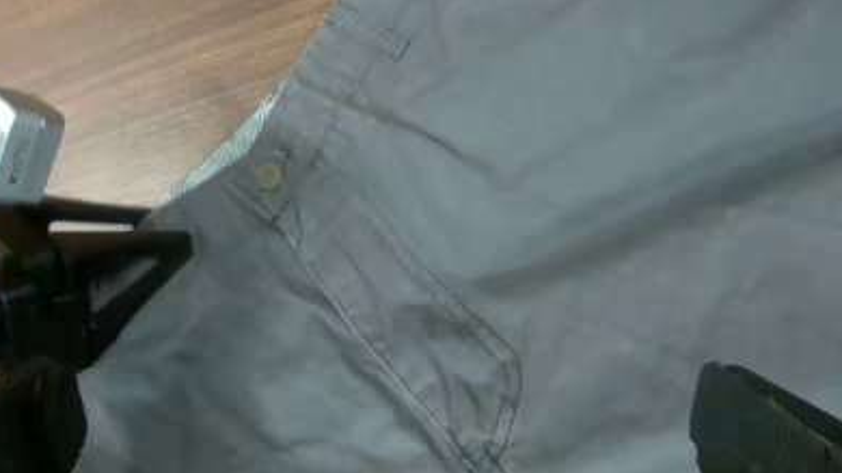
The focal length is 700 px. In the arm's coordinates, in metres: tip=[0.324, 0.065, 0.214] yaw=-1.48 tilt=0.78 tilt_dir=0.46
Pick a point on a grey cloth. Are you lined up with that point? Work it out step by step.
Grey cloth: at (674, 132)
Where the gripper would land, going straight down: (563, 361)
Gap right in the image ≈ 0.053 m
Gap up in the image ≈ 0.094 m
Image right, in the arm's axes = (cos(yaw), sin(yaw)) = (cos(-1.48), sin(-1.48)) = (0.091, -0.996)
Image up, in the arm's axes = (-sin(yaw), cos(yaw)) = (0.996, 0.091)
Move = gap right · image right + gap up · image up = 0.053 · (0.091, -0.996) + 0.094 · (0.996, 0.091) = (0.098, -0.044) m
Goal = tip + move = (0.324, 0.065) + (0.098, -0.044) = (0.422, 0.021) m
Distance to move = √(0.098² + (-0.044)²) = 0.107 m
Lined up (within 0.02 m)? 0.107 ≥ 0.02, so no
